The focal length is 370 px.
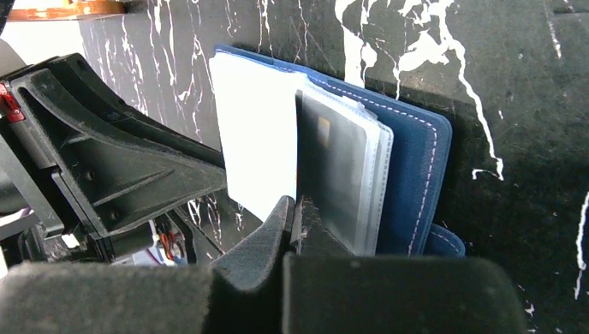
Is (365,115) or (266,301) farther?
(365,115)

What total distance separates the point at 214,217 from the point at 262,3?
0.19 m

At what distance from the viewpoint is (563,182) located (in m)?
0.10

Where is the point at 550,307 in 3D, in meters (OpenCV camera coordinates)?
(0.078, 0.043, 0.109)

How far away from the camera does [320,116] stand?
15.4 centimetres

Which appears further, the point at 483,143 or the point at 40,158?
the point at 40,158

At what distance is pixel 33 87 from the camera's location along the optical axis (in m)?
0.19

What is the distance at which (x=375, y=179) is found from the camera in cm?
13.6

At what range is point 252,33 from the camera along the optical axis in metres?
0.20

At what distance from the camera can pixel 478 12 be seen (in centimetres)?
10.2

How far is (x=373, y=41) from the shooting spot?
0.443ft

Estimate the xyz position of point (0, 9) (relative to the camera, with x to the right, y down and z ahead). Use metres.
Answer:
(-0.157, -0.084, 0.204)

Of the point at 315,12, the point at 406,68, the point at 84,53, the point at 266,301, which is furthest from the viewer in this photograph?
the point at 84,53

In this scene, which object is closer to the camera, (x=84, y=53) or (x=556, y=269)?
(x=556, y=269)

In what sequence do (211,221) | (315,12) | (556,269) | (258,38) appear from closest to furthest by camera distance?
(556,269)
(315,12)
(258,38)
(211,221)

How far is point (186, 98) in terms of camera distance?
0.30 metres

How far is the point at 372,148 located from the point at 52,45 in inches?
24.81

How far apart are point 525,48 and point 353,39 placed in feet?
0.21

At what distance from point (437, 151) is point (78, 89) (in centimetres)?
21.4

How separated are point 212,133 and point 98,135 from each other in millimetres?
81

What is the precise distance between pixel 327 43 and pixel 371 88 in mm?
30

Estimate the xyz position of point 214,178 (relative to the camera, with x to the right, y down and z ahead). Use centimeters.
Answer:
(-5.1, 0.7, 24.0)

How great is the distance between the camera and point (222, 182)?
0.24 meters
